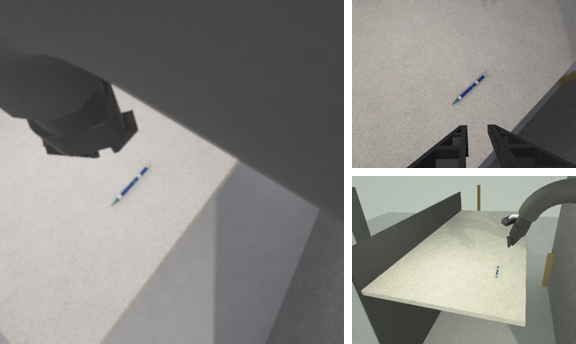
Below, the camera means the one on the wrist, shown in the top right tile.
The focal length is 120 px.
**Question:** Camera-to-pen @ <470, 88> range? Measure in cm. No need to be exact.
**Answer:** Approximately 33 cm.

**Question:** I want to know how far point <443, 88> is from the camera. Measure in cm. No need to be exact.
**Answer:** Approximately 34 cm.

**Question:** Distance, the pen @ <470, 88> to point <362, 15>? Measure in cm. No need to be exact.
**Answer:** Approximately 44 cm.

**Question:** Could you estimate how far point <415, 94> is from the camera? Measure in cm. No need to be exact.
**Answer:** Approximately 32 cm.

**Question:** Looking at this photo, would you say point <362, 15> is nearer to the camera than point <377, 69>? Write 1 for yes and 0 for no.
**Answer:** 0

